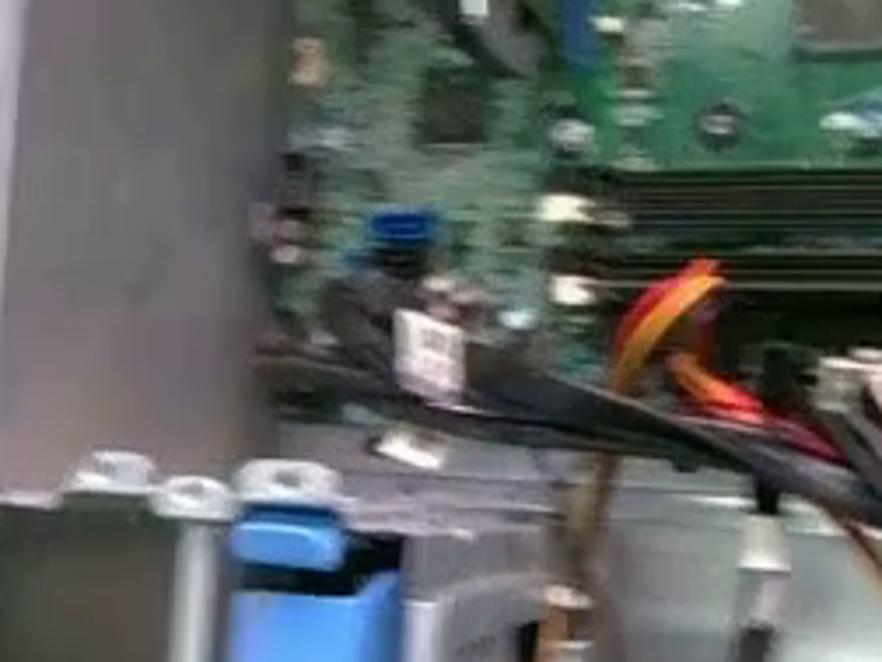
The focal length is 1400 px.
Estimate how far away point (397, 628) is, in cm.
23.4
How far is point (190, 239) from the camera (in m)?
0.34
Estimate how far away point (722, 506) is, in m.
0.35
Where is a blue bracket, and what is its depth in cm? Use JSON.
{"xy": [313, 642], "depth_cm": 22.5}
